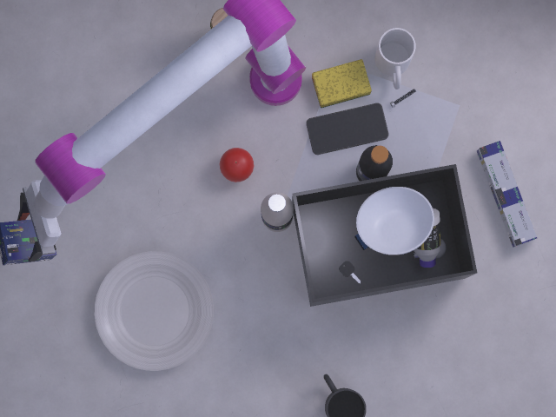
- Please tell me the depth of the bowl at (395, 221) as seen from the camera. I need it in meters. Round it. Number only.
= 2.5
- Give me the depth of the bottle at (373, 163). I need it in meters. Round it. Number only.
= 2.5
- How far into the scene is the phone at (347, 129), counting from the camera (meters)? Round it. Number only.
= 2.7
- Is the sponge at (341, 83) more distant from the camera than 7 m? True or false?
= False
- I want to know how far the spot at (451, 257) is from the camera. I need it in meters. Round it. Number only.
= 2.7
